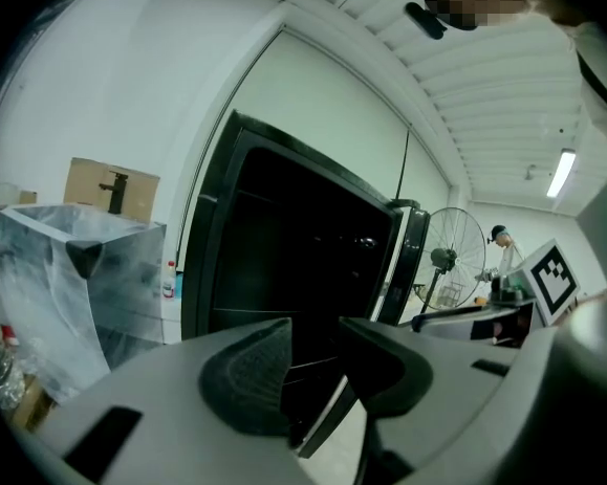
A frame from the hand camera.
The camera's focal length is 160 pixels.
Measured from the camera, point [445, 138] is 1.491 meters away.
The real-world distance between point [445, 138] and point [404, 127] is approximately 0.783 meters.
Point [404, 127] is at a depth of 1.438 meters.
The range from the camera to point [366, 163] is 1.268 meters.
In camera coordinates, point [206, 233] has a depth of 0.158 meters.
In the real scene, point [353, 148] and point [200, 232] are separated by 1.402 meters, point to point.
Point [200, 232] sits 0.155 meters from the camera.
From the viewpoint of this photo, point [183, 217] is 0.751 meters away.
